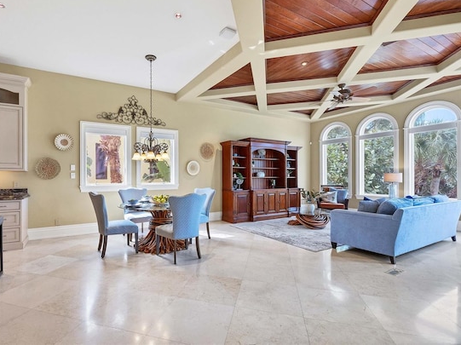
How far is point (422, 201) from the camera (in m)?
3.951
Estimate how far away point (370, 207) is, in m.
3.879
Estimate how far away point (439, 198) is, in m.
4.215
